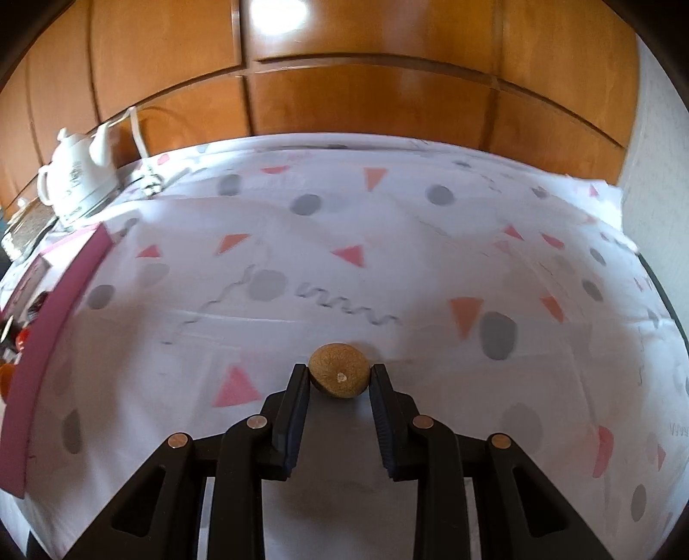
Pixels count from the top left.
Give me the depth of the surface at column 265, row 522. about 8.0 cm
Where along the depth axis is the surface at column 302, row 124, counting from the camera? about 35.2 cm
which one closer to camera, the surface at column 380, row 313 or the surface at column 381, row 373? the surface at column 381, row 373
